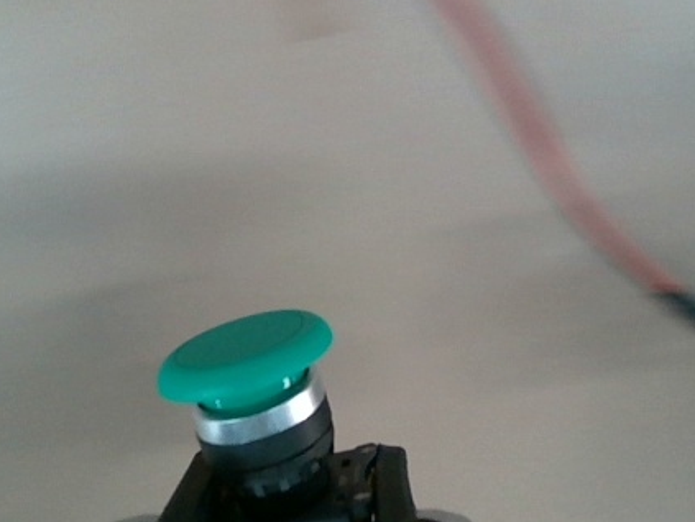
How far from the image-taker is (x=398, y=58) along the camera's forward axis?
0.859ft

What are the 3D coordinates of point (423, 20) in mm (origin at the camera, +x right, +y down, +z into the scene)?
(31, -99, 258)

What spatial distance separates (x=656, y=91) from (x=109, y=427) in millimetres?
290

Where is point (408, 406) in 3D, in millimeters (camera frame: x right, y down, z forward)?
(29, 69, 305)

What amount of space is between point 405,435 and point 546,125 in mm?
158

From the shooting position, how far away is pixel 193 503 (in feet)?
0.438

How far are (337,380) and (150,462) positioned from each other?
3.97 inches

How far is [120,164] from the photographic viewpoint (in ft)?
0.888

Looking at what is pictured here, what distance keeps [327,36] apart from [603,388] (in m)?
0.206

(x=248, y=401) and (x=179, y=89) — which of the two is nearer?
(x=248, y=401)

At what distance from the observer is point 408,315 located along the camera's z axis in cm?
29.3

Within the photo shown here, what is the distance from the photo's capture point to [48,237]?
0.913ft

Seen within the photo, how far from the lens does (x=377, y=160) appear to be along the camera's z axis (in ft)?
0.896

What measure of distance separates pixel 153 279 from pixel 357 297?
92 mm

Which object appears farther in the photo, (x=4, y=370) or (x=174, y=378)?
(x=4, y=370)

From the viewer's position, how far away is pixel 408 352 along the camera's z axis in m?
0.297

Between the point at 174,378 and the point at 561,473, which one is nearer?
the point at 174,378

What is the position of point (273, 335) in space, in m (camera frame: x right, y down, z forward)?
(-0.016, 0.016, 0.139)

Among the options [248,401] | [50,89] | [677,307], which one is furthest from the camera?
[677,307]

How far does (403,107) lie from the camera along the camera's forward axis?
267 millimetres

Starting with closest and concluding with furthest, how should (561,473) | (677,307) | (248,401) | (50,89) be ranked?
1. (248,401)
2. (50,89)
3. (677,307)
4. (561,473)

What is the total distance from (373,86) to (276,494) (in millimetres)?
182

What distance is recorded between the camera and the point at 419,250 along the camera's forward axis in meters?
0.284
